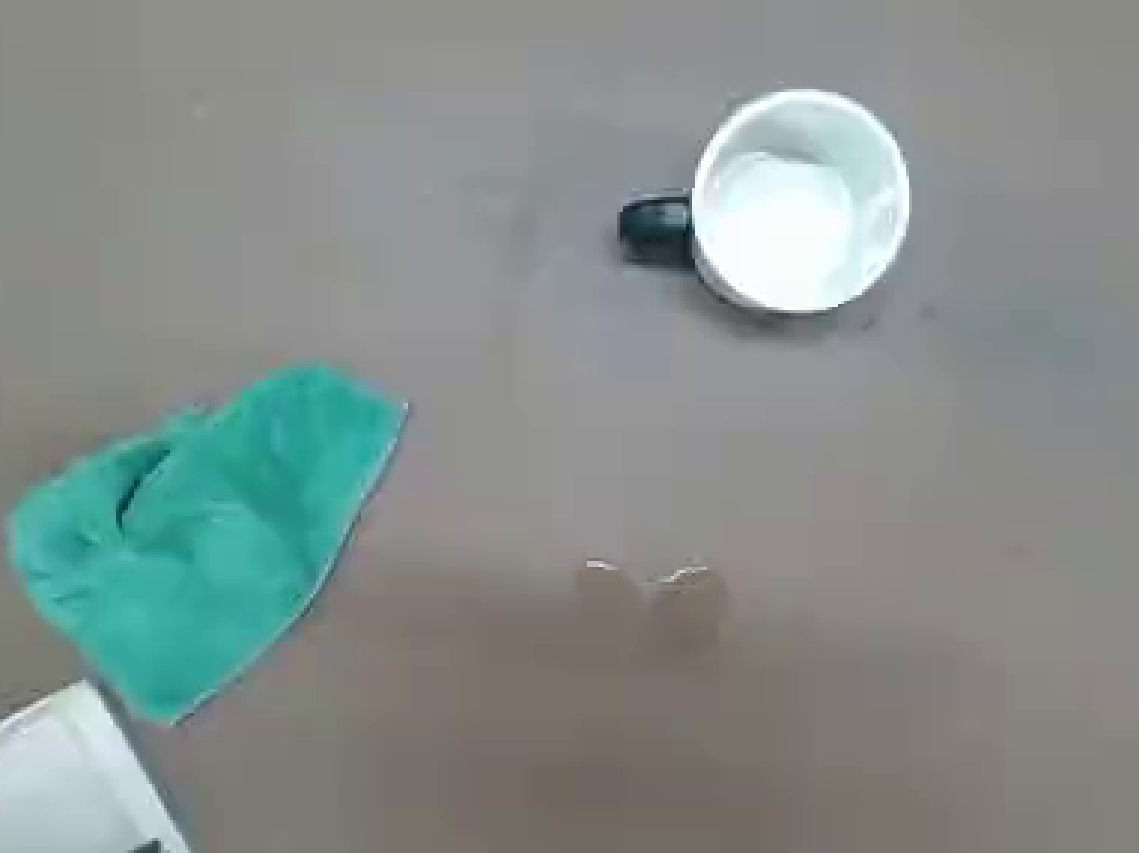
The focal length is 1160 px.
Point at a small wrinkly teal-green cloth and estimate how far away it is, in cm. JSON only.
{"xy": [180, 544], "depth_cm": 58.0}
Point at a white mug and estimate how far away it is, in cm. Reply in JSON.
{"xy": [791, 222], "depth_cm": 57.2}
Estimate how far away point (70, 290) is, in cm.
59.1
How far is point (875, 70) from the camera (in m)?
0.576
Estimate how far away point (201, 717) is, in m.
0.624
